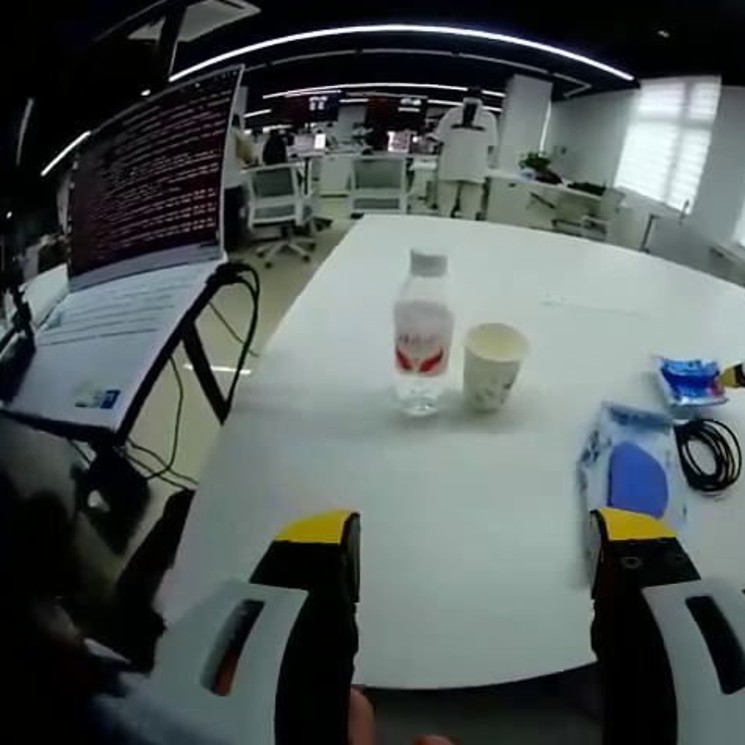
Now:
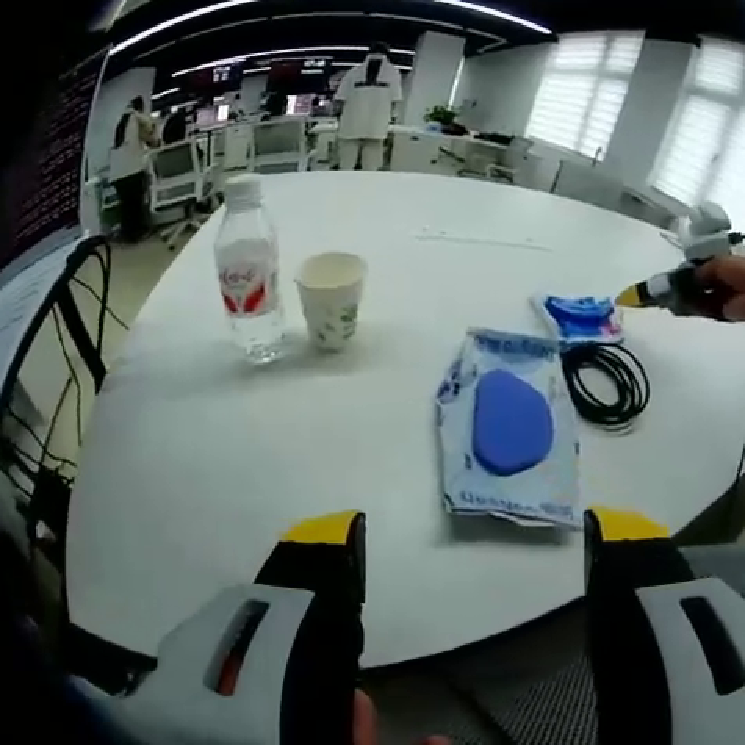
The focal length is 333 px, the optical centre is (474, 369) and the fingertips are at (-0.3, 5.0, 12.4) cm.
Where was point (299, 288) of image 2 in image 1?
[466, 353]
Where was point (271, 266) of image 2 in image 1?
[449, 334]
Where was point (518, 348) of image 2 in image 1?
[642, 421]
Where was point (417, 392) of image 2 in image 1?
[562, 457]
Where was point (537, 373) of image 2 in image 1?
[656, 444]
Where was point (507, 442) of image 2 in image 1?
[635, 505]
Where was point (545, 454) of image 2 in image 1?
[661, 517]
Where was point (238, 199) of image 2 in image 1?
[427, 267]
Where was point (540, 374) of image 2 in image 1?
[659, 446]
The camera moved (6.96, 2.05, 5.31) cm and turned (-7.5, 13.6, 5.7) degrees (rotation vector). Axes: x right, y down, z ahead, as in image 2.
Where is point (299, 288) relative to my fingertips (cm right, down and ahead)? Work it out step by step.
Same point in image 1: (466, 353)
Lens distortion: too large to triangulate
Depth by eye ≈ 26.1 cm
Right of the camera ≈ -15.6 cm
Down from the camera ≈ -7.2 cm
Offset = (right, down, depth) - fingertips = (-15.6, -7.2, 26.1) - (-0.3, 5.0, 12.4) = (-15.3, -12.2, 13.7) cm
Would the fingertips close on that exact spot? no
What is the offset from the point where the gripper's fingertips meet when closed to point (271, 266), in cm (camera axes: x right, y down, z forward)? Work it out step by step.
Same point in image 1: (449, 334)
Lens distortion: too large to triangulate
Depth by eye ≈ 23.0 cm
Right of the camera ≈ -16.9 cm
Down from the camera ≈ -8.5 cm
Offset = (right, down, depth) - fingertips = (-16.9, -8.5, 23.0) - (-0.3, 5.0, 12.4) = (-16.6, -13.5, 10.6) cm
Would the fingertips close on that exact spot? no
